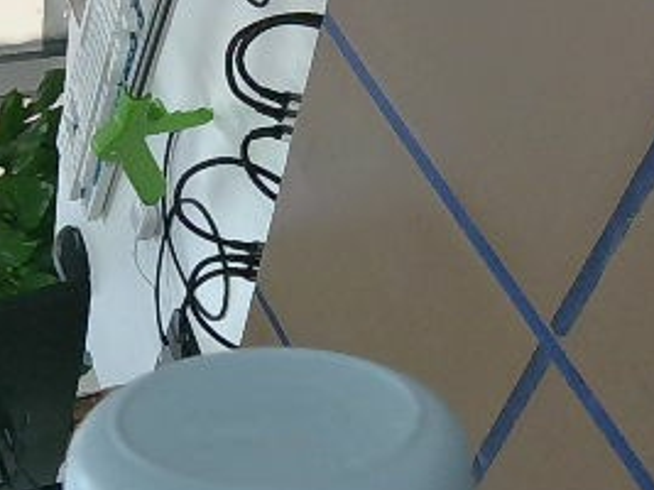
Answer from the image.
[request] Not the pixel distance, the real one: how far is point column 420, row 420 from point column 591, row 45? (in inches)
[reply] Close to 12.9 in.
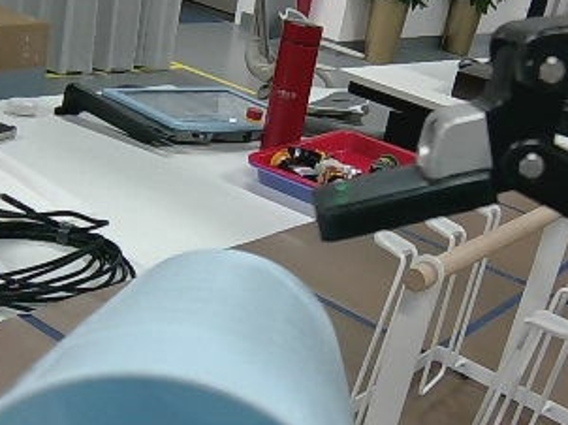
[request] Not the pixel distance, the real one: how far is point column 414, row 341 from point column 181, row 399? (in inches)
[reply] Close to 11.6 in.
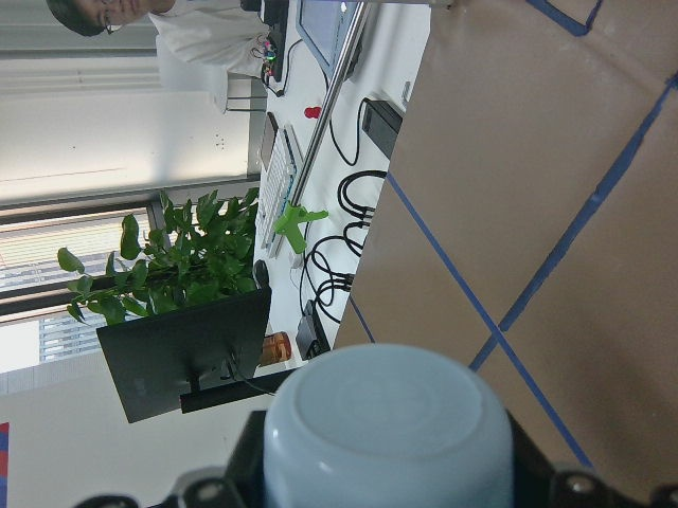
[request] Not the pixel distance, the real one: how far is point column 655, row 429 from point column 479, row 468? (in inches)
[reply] Close to 11.8 in.
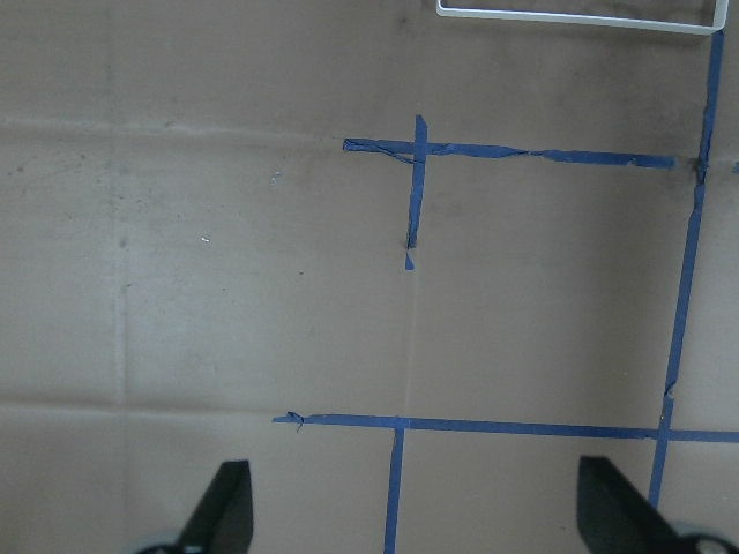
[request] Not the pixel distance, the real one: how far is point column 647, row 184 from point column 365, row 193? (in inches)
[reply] Close to 9.4 in.
